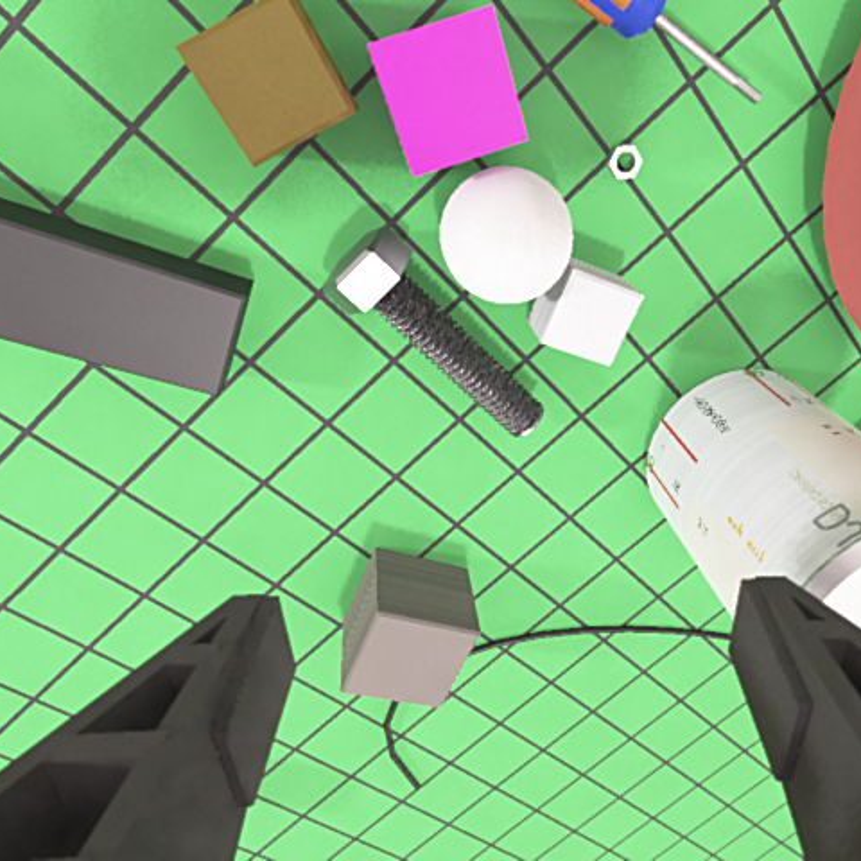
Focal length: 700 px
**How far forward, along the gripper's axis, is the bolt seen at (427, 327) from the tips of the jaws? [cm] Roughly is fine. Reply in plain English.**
Counting only the direction the gripper points, the bolt seen at (427, 327) is ahead of the jaw tips by 12 centimetres.

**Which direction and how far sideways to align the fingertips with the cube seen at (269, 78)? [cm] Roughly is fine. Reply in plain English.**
With respect to the gripper tips, the lateral displacement of the cube seen at (269, 78) is 6 centimetres to the left.

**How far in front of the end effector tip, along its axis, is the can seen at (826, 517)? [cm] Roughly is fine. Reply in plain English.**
Measured along the approach axis, the fingertips are short of the can seen at (826, 517) by 7 centimetres.

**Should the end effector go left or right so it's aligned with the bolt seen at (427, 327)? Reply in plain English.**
The lateral correction needed for the bolt seen at (427, 327) is to the left.

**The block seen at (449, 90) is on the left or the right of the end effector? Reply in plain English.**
To bring the tool in line with the block seen at (449, 90), nudge it left.

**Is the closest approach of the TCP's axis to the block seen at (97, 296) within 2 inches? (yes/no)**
no

